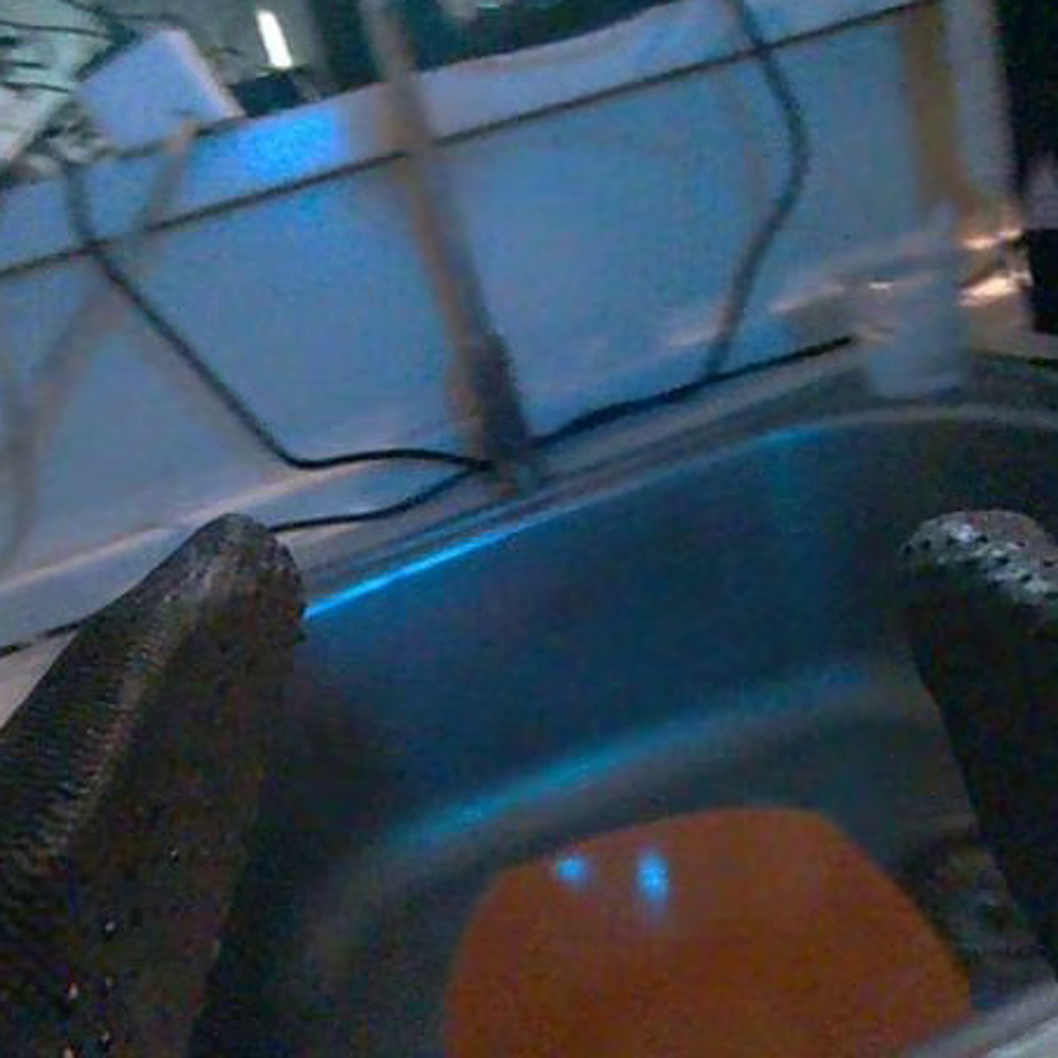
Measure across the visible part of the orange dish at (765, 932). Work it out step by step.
Actual size: about 19.4 cm
Edges: (465, 932), (937, 932)
Size in pixels = 937 - 465 = 472 px
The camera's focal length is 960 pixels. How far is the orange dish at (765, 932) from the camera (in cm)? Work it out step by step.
Distance = focal length * actual size / size in pixels = 960 * 19.4 / 472 = 39.5 cm
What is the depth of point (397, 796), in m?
0.532
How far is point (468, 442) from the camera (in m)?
0.592
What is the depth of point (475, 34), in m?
0.534
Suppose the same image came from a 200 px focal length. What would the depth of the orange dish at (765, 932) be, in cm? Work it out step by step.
Distance = focal length * actual size / size in pixels = 200 * 19.4 / 472 = 8.2 cm
